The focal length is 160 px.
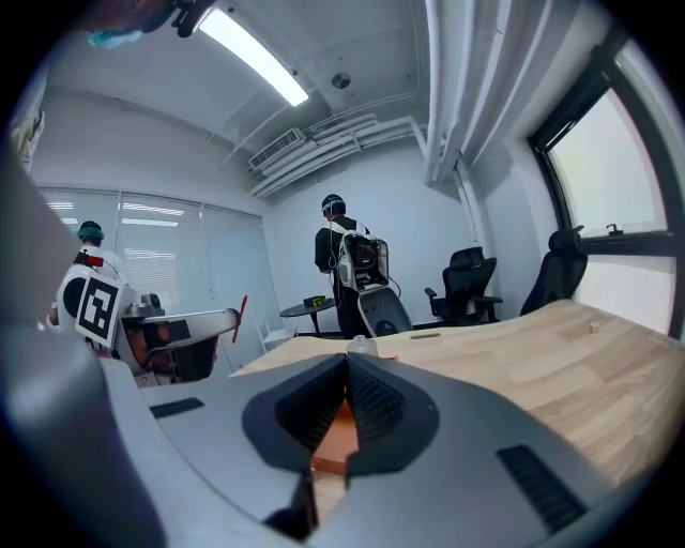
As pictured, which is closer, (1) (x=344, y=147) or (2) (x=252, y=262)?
(1) (x=344, y=147)

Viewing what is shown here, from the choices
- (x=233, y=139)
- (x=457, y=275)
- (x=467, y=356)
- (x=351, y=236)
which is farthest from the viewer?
(x=233, y=139)

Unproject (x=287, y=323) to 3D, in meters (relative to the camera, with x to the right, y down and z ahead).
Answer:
(-1.031, 0.905, 2.712)

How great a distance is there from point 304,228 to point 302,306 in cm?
127.8

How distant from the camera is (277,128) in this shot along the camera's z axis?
1.894 metres

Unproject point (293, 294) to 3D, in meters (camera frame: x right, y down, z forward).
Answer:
(-0.868, 0.370, 2.637)

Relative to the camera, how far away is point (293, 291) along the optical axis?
2635mm

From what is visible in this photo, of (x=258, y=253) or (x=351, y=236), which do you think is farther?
(x=258, y=253)

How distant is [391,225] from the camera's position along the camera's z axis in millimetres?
2085

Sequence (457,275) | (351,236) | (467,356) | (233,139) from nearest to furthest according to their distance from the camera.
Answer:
(467,356) < (351,236) < (457,275) < (233,139)

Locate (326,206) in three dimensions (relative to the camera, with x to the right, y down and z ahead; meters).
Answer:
(-0.153, -0.559, 1.285)

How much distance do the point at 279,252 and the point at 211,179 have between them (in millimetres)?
1607

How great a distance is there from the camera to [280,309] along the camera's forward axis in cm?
272.4

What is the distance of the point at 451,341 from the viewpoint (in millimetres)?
473

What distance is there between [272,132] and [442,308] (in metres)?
3.343

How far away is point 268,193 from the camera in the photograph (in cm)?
247.5

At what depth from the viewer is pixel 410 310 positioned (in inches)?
80.03

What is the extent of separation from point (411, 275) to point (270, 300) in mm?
2233

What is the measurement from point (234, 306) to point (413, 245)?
2.557 metres

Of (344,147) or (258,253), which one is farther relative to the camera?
(258,253)

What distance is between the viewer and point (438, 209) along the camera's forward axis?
1.853m

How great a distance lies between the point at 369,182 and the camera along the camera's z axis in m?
2.163

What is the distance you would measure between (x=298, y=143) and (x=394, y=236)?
5.986 ft
